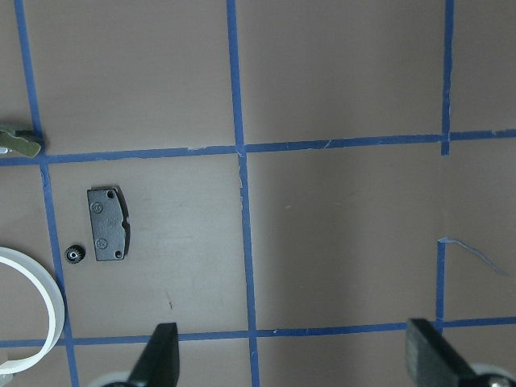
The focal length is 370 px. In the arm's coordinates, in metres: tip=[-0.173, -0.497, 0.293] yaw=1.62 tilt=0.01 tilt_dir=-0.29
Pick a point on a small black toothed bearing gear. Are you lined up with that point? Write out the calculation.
Small black toothed bearing gear: pixel (74, 254)
Spot straight below the gripper: (272, 212)
Offset right in the image ≈ -0.248 m
Offset up in the image ≈ -0.046 m
Image right, in the arm's axes = (cos(yaw), sin(yaw)) = (cos(1.62), sin(1.62)) = (-0.049, 0.999)
Image up, in the arm's axes = (-sin(yaw), cos(yaw)) = (-0.999, -0.049)
Move = offset right × image right + offset up × image up = -0.248 × (-0.049, 0.999) + (-0.046) × (-0.999, -0.049) = (0.058, -0.245) m
Target = tip + move = (-0.173, -0.497) + (0.058, -0.245) = (-0.115, -0.742) m
Distance to move = √(0.058² + (-0.245)²) = 0.252 m
Lined up (within 0.02 m)? 0.252 ≥ 0.02, so no
